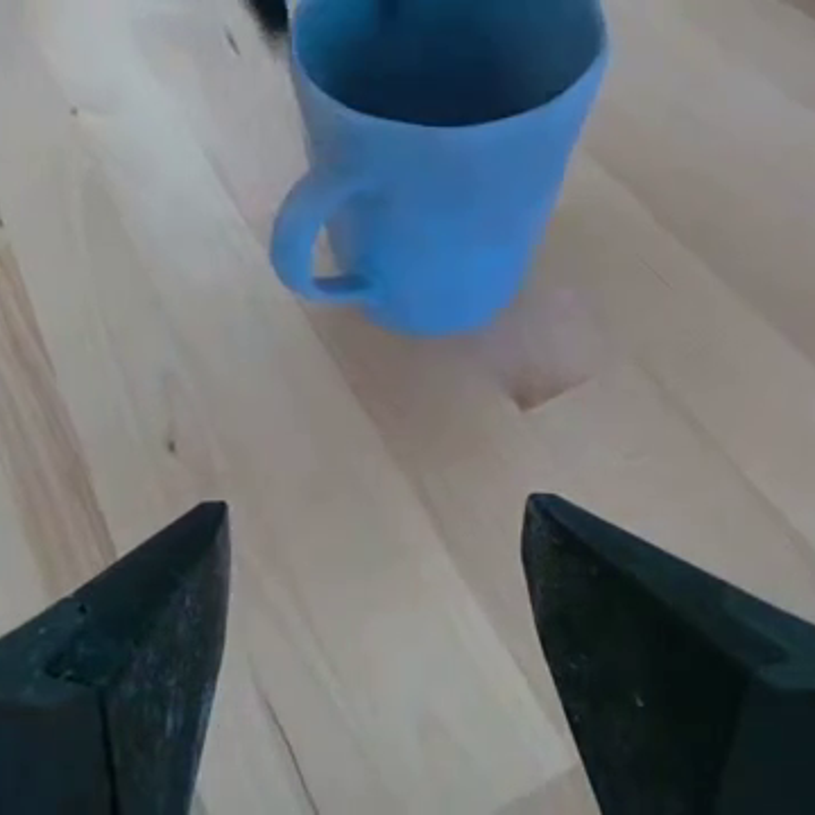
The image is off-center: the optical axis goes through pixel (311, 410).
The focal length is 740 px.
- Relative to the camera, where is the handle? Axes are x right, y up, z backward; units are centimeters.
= (0.3, 5.9, -20.3)
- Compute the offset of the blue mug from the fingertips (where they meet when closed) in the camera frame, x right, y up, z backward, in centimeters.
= (3.2, 12.5, -13.2)
